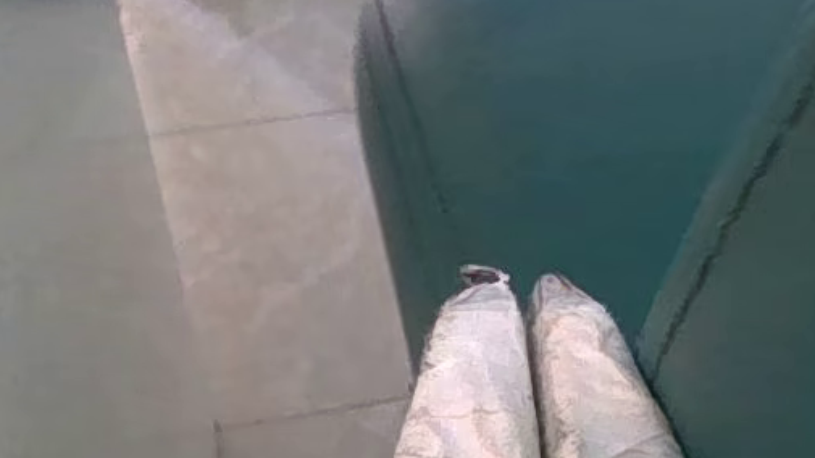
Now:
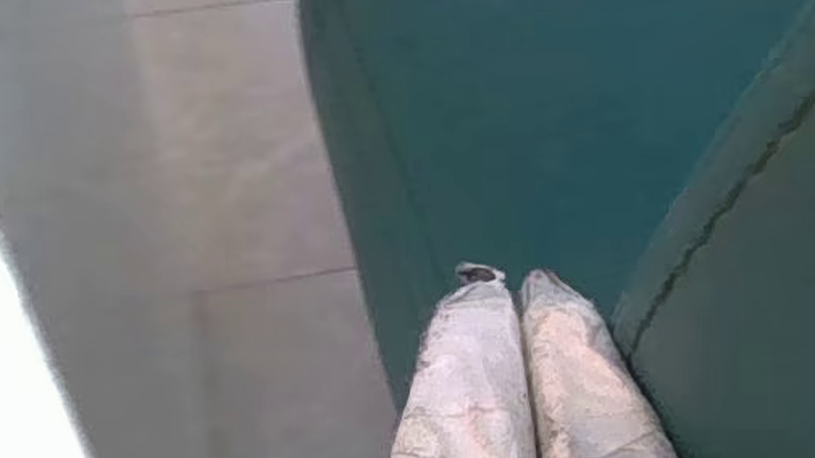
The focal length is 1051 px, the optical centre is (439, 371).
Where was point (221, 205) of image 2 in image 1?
[244, 333]
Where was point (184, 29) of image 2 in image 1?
[209, 148]
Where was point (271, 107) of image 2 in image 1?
[297, 228]
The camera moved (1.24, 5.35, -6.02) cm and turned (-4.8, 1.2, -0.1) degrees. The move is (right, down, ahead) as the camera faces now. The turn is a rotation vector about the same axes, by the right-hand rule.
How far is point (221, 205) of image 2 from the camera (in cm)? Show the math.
Same point in image 1: (244, 333)
Lens distortion: small
Corrected for the turn = (244, 333) rotated by (4.8, -1.2, 0.1) degrees = (220, 244)
Parallax in y = 244 − 205 = 39 px
Pixels from centre = 244 − 371 = -127 px
Depth = (focal length × move down − pixels from centre × move ahead) ÷ parallax = (1051 × 5.35 − (-127) × (-6.02)) ÷ 39 = (5622.85 − 764.54) ÷ 39 = 4858.31 ÷ 39 = 124.6 cm
